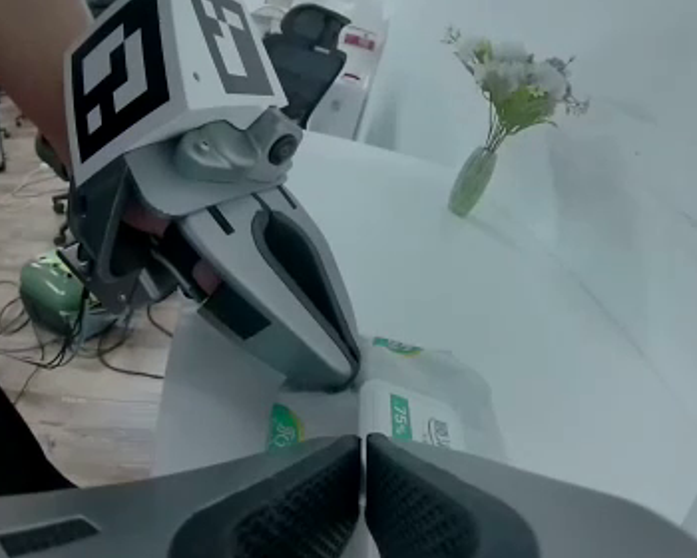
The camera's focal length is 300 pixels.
Query: Can you tell me which is farther away, the spot at <596, 90> or the spot at <289, 54>?
Result: The spot at <289, 54>
Query: Where in the image do you see a wet wipes pack, and how far from the camera (in centimeters)?
Result: <431, 409>, 15.1 cm
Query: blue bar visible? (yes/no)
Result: No
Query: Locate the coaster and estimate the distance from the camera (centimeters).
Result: I can't answer that: there isn't a coaster in the photo.
